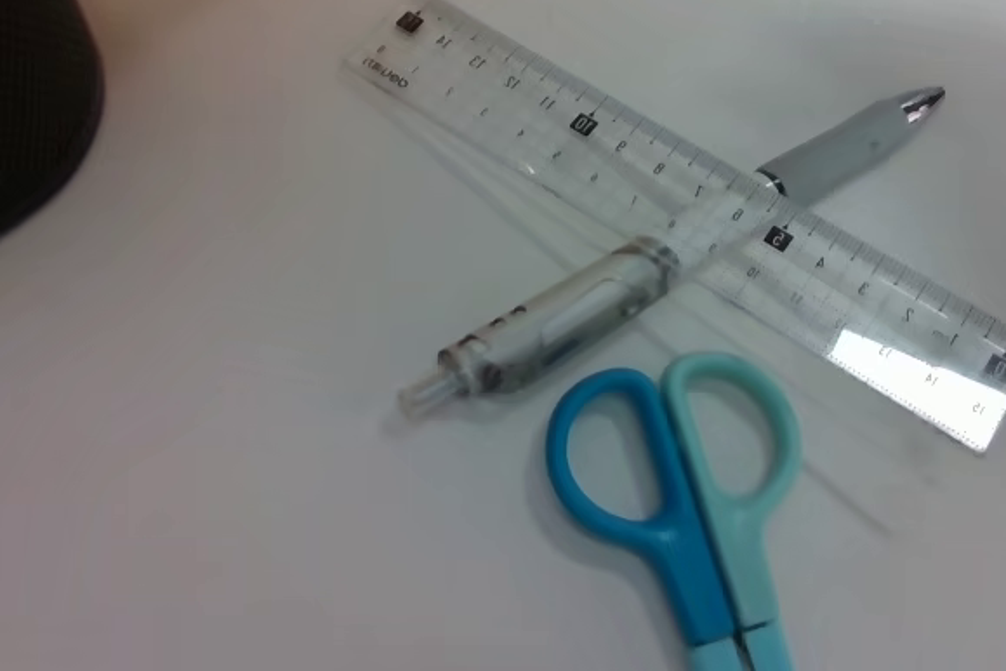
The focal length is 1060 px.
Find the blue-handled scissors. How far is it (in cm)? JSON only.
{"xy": [704, 548], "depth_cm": 20.4}
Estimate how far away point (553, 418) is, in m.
0.21
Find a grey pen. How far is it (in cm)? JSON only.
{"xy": [508, 353], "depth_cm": 21.3}
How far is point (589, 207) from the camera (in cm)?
23.9
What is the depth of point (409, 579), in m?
0.20
